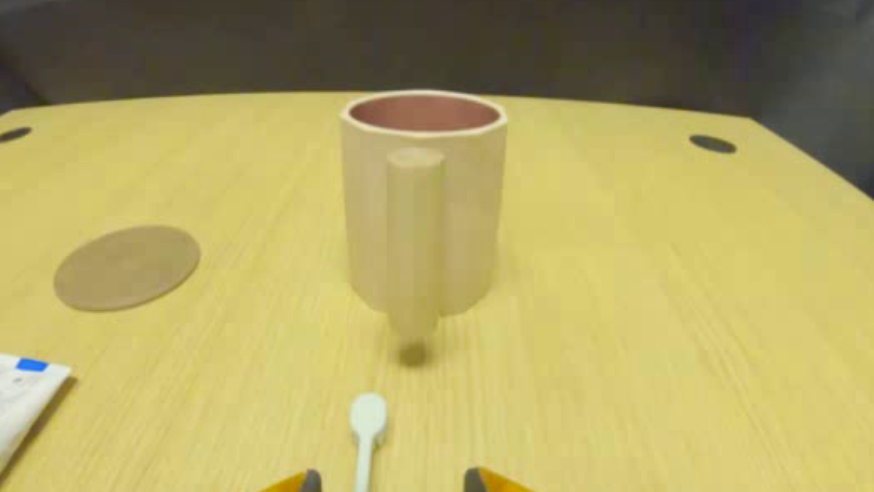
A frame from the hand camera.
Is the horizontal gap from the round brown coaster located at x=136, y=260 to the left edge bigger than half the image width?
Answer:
No
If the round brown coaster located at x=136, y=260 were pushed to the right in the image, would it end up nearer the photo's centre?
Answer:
Yes
